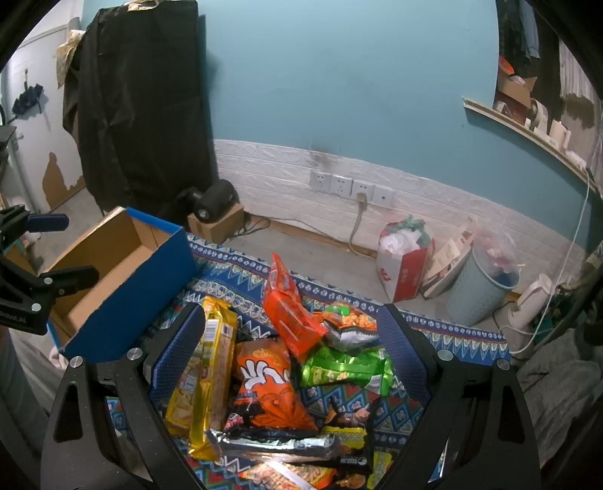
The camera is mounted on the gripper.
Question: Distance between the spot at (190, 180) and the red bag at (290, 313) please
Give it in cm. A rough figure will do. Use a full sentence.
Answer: The direct distance between the spot at (190, 180) and the red bag at (290, 313) works out to 89 cm.

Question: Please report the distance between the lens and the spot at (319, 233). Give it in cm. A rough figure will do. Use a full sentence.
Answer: Relative to the camera, the spot at (319, 233) sits at a depth of 106 cm.

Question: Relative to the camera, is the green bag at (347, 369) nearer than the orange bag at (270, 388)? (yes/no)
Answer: no

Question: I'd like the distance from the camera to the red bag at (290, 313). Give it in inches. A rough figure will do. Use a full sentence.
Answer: The red bag at (290, 313) has a depth from the camera of 11 in.

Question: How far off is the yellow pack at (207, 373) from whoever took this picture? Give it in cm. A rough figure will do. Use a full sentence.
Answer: In camera coordinates, the yellow pack at (207, 373) has a depth of 24 cm.

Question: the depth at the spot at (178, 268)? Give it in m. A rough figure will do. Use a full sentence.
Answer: The camera sees the spot at (178, 268) at a depth of 0.39 m.

